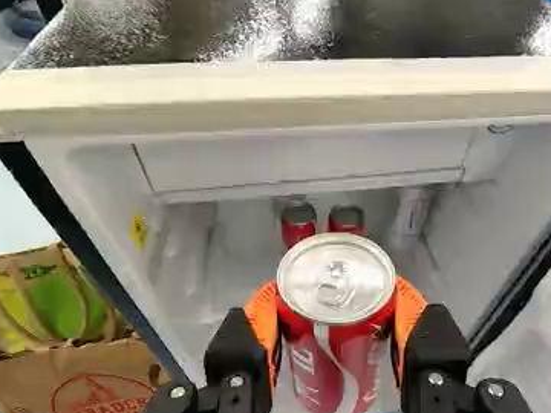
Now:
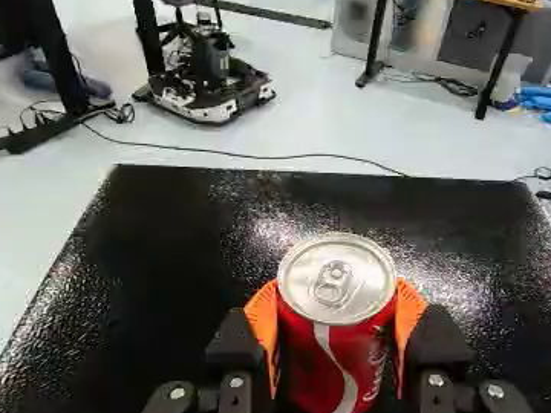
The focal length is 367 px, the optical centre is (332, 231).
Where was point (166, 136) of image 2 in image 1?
hidden
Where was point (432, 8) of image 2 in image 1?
out of view
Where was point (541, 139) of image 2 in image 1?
hidden
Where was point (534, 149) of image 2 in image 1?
hidden
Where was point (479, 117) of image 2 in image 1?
hidden
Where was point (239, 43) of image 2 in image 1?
out of view
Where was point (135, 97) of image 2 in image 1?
hidden
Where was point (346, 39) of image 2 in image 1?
out of view
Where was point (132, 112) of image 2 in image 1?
hidden
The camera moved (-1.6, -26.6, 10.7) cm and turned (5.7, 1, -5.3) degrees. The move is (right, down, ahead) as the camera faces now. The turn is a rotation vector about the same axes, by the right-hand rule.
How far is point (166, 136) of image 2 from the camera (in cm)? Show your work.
In image 1: hidden, so can't triangulate
Depth by eye ≈ 188.7 cm
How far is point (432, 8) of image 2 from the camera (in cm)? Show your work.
In image 1: out of view, so can't triangulate
Depth by eye ≈ 258.2 cm
